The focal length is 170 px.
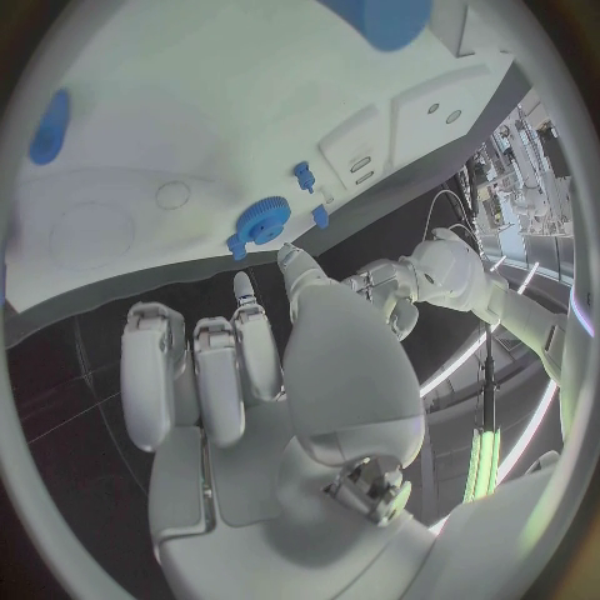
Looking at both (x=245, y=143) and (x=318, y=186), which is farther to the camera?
(x=318, y=186)

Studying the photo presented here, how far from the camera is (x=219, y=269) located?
25.5 centimetres

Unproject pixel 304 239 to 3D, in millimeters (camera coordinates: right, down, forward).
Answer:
(23, -105, 361)

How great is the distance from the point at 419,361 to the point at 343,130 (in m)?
1.278

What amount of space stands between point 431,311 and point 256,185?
124.1 cm

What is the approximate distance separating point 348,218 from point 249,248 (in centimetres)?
24.8

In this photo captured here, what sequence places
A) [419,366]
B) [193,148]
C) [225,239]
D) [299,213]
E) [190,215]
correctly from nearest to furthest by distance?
1. [193,148]
2. [190,215]
3. [225,239]
4. [299,213]
5. [419,366]

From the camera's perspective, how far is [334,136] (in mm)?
103

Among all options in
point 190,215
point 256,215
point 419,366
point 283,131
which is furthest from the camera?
point 419,366

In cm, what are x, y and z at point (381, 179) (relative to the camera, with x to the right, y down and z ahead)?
(13.7, -15.0, 21.7)

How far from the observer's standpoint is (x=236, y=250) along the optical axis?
0.182 meters

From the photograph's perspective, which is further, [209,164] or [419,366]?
[419,366]

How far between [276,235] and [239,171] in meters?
0.094

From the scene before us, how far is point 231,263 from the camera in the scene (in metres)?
0.264

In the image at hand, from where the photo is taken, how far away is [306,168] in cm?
12.8

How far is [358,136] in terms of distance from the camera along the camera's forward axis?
105 mm

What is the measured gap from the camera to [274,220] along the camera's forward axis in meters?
0.161

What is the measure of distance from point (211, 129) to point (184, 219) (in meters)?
0.068

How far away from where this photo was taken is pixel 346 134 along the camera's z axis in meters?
0.100

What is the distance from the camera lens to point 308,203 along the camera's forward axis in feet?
0.666

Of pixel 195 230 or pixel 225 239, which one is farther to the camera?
pixel 225 239

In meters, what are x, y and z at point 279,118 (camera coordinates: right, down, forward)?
(-0.008, -0.081, 0.073)

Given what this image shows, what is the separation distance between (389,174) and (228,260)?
0.890ft
